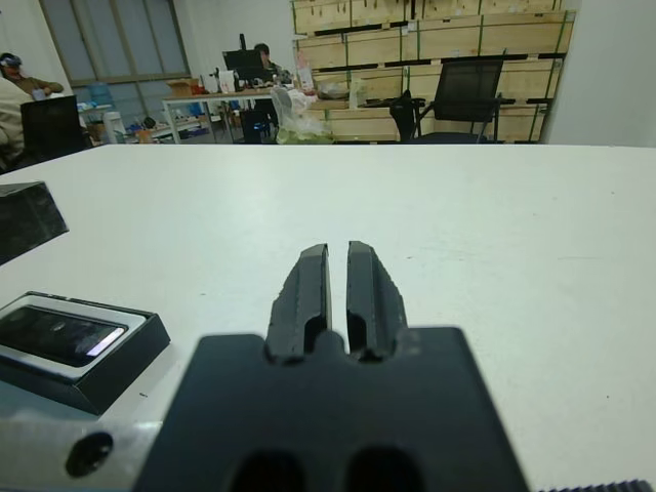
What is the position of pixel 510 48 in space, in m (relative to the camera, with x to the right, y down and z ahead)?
(1.172, -1.457, 2.039)

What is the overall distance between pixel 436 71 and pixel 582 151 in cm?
220.1

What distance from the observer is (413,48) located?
7.364ft

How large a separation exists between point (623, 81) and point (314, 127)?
75.83 inches

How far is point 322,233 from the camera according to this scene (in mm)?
288

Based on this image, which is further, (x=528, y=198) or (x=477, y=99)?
(x=477, y=99)

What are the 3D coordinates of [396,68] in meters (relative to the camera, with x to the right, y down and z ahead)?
(0.447, -1.508, 2.349)

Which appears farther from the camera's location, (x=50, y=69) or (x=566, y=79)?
(x=50, y=69)

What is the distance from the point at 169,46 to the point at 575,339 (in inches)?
227.28

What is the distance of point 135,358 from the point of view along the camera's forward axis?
15.6 centimetres

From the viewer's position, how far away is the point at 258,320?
192mm

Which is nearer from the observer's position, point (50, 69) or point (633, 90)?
point (633, 90)

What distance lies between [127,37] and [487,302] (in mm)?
5390

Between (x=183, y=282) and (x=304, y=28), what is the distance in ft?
9.839

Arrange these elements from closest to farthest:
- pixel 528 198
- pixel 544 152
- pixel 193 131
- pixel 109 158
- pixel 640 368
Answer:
pixel 640 368 < pixel 528 198 < pixel 544 152 < pixel 109 158 < pixel 193 131

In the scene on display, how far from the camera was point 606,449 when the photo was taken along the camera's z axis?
11.5cm

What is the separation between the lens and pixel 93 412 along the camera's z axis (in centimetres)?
14.0

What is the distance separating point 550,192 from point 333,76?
8.806 ft

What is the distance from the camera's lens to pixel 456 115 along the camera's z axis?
2.042 meters

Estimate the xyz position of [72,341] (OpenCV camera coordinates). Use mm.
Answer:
(-134, 40, 151)

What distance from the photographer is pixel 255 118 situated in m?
3.307

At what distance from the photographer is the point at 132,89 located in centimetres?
396.8

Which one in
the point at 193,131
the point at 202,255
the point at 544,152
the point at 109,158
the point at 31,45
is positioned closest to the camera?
the point at 202,255
